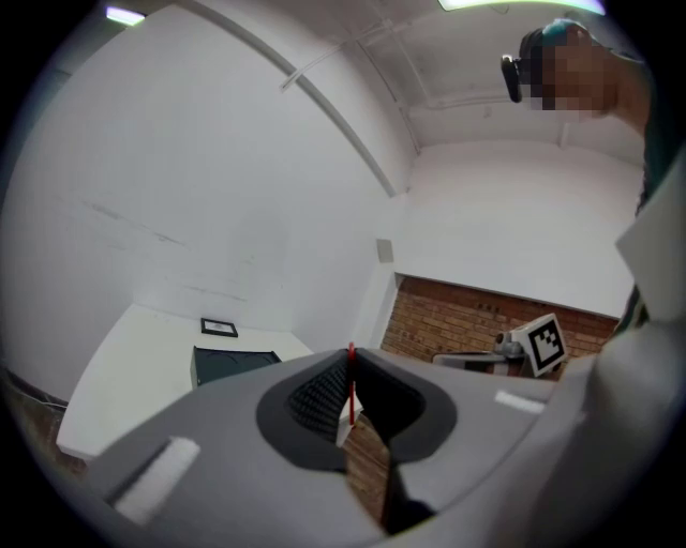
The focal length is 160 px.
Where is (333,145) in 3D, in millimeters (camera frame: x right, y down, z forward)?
(-64, -800, 852)

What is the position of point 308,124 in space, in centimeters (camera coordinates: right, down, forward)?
(-19.9, -82.5, 69.9)

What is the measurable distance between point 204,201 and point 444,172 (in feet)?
6.234

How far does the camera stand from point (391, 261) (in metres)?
1.337

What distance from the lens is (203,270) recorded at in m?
0.521

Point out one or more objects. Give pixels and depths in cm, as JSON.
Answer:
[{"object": "box", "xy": [230, 363], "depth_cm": 32.2}]

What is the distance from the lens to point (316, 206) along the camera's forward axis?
2.833 ft

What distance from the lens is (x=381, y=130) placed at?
3.490ft

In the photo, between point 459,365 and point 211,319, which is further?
point 211,319

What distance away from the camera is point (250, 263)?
0.664m

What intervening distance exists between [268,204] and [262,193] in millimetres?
61

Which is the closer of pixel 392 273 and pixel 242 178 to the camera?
pixel 242 178

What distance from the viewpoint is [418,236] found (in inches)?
51.23

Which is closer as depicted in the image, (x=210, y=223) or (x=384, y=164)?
(x=210, y=223)

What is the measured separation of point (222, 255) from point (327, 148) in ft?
2.710

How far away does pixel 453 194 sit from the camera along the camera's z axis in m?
1.205

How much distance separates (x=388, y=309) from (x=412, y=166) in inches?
61.95

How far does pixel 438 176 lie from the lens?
4.408 ft
